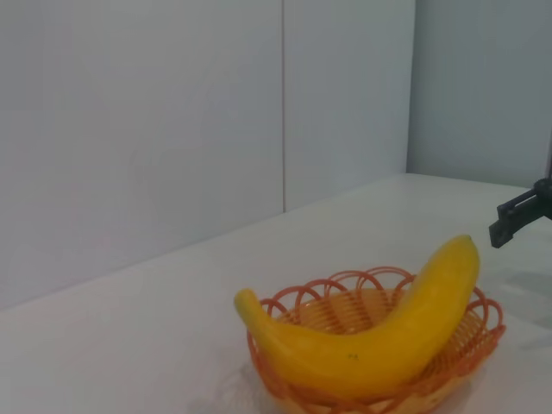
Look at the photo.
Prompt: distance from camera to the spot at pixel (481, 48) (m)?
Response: 0.855

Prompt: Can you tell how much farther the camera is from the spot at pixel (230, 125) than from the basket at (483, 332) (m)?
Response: 0.263

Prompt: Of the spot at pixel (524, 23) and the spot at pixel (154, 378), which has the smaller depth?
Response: spot at pixel (154, 378)

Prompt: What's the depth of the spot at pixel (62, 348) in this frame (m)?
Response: 0.386

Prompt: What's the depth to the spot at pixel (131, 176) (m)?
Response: 0.513

